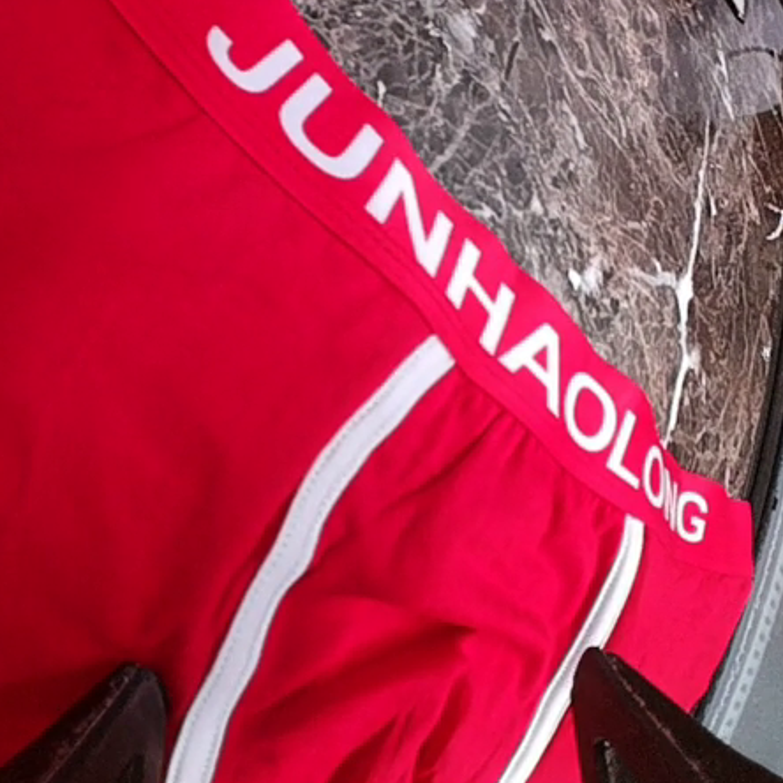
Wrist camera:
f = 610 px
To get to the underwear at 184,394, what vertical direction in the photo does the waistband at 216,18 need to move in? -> Down
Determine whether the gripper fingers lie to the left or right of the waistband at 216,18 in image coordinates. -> Right
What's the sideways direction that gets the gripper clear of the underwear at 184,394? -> Right
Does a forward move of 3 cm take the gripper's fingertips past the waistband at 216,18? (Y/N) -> N
